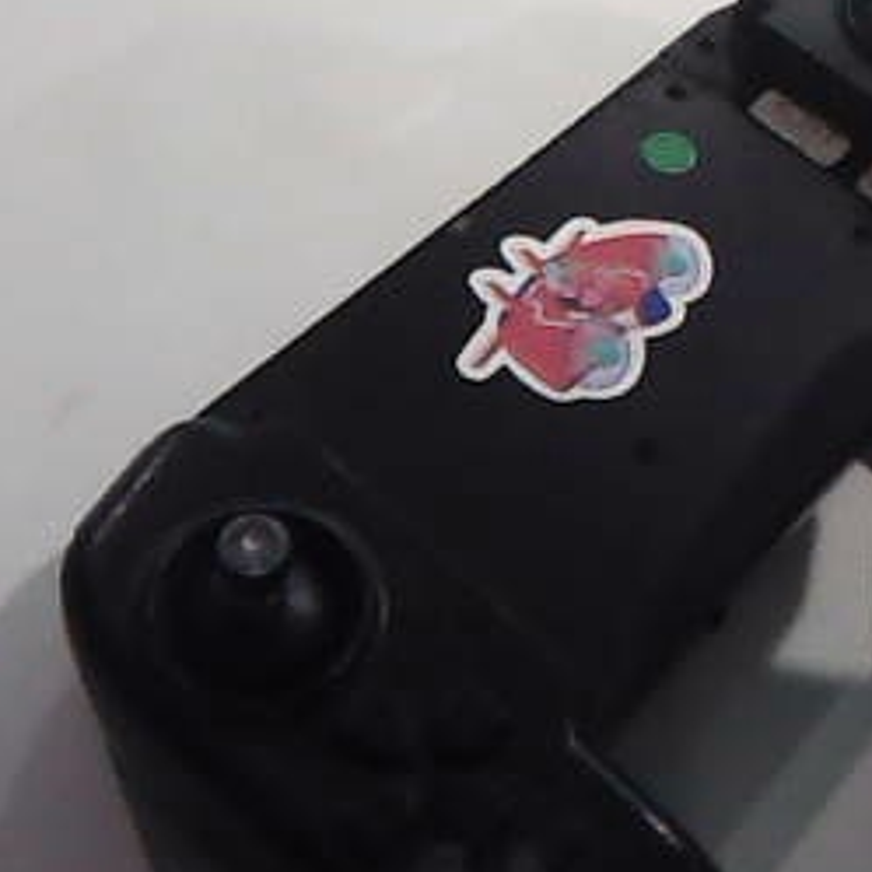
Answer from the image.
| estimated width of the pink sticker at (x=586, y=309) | 4 cm. |
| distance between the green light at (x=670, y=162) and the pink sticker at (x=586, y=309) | 4 cm. |
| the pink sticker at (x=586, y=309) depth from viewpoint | 27 cm. |
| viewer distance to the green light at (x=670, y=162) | 29 cm. |
